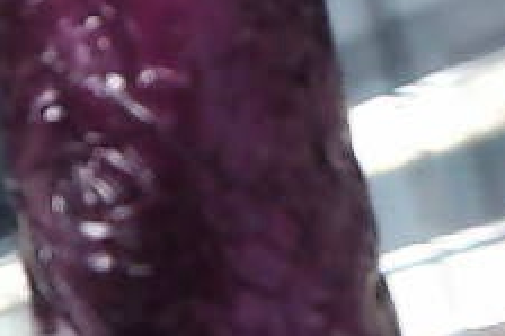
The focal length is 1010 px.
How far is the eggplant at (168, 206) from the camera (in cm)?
9.9
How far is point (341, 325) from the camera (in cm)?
9.9
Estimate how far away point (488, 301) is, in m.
0.234
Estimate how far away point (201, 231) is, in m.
0.094
